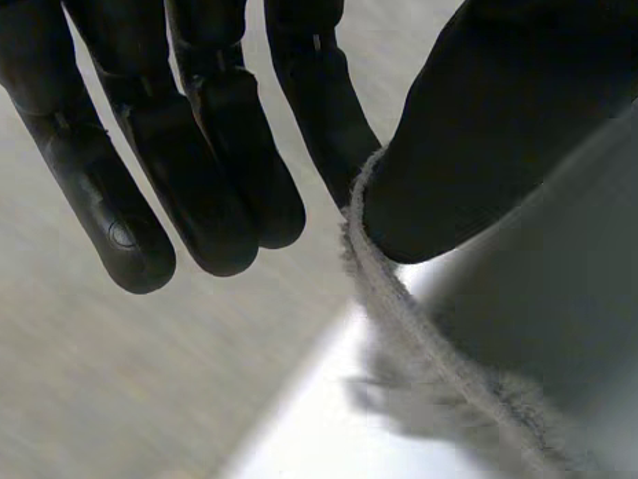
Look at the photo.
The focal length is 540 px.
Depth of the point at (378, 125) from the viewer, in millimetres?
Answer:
The depth is 672 millimetres.
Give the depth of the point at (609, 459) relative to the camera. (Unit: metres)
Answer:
Estimated at 0.234 metres.
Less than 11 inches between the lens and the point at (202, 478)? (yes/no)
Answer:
No
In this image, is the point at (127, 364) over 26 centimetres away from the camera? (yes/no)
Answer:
Yes
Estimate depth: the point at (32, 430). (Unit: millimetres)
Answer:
Somewhere near 544 millimetres.
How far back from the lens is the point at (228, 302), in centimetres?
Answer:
It's 61.0 centimetres away.
